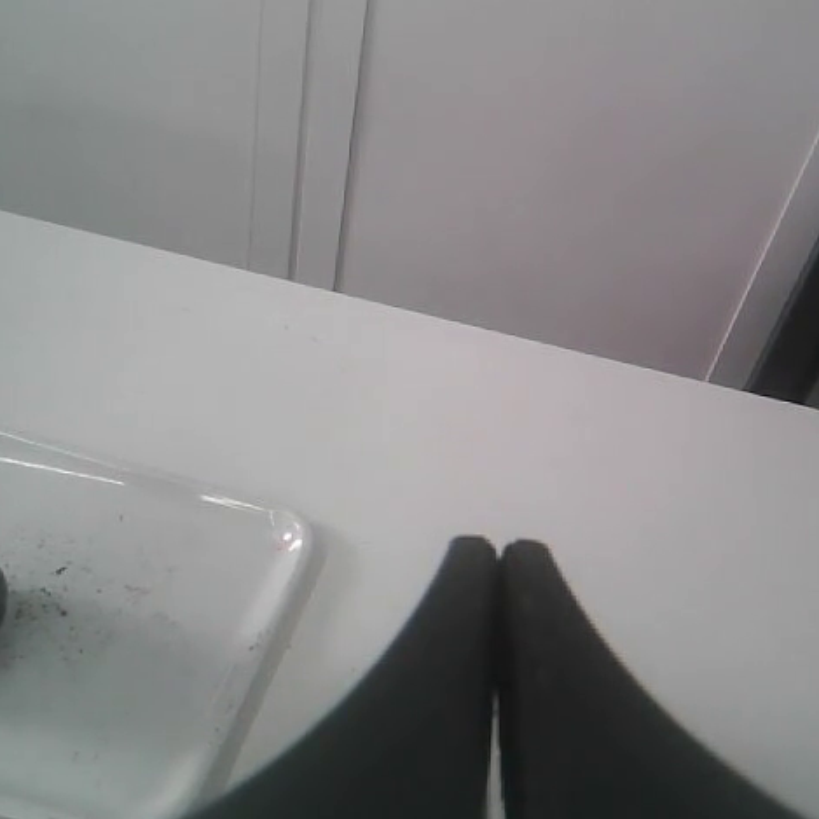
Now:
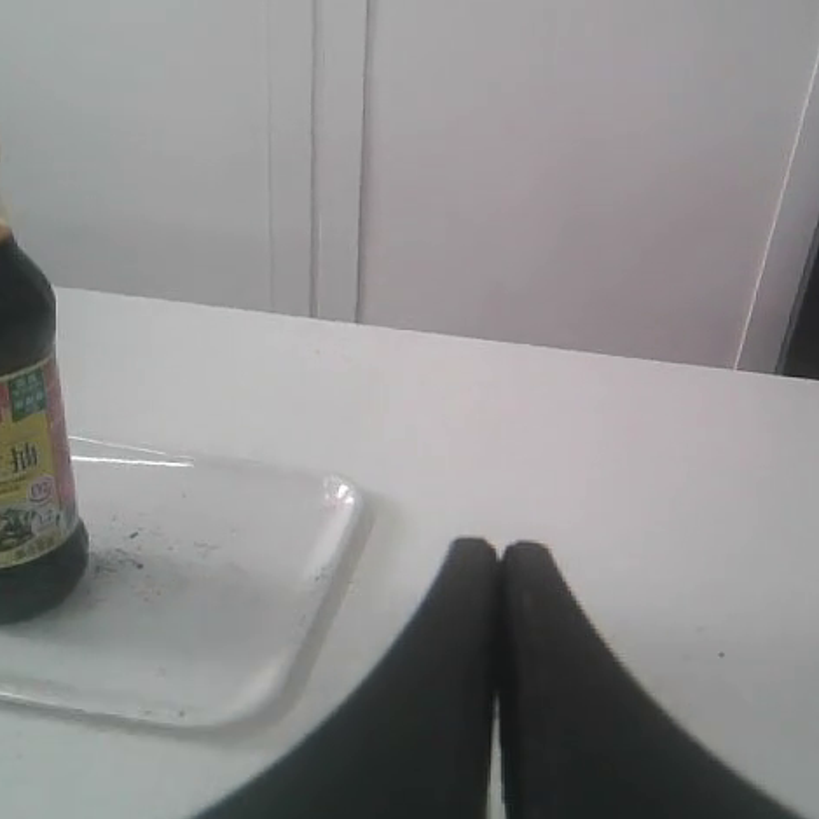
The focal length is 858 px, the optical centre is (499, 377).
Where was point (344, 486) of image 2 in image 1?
[293, 524]
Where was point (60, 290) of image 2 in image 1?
[9, 220]
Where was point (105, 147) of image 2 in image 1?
[76, 21]
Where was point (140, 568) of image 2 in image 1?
[64, 616]
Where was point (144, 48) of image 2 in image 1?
out of view
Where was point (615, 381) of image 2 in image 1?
[597, 392]
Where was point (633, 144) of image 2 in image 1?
[652, 88]
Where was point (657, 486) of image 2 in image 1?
[624, 537]
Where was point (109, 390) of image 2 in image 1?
[51, 365]
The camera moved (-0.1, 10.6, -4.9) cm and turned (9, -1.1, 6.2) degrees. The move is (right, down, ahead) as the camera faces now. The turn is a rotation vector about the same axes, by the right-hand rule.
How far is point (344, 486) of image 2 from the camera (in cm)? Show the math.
In image 1: (293, 524)
Lens distortion: small
Without the rotation = (293, 524) rotated by (-9, 1.1, -6.2) degrees = (327, 688)
Disparity in y = 688 - 486 = 202 px
Pixels from centre = 688 - 377 = 311 px
Depth = (focal length × move down - pixels from centre × move ahead) / disparity = (858 × 10.6 - 311 × (-4.9)) / 202 = (9094.8 - (-1523.9)) / 202 = 10618.7 / 202 = 52.6 cm
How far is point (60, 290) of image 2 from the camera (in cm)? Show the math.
In image 1: (9, 220)
Lens distortion: small
Without the rotation = (9, 220) rotated by (-9, 1.1, -6.2) degrees = (29, 409)
Disparity in y = 409 - 290 = 119 px
Pixels from centre = 409 - 377 = 32 px
Depth = (focal length × move down - pixels from centre × move ahead) / disparity = (858 × 10.6 - 32 × (-4.9)) / 119 = (9094.8 - (-156.8)) / 119 = 9251.6 / 119 = 77.7 cm
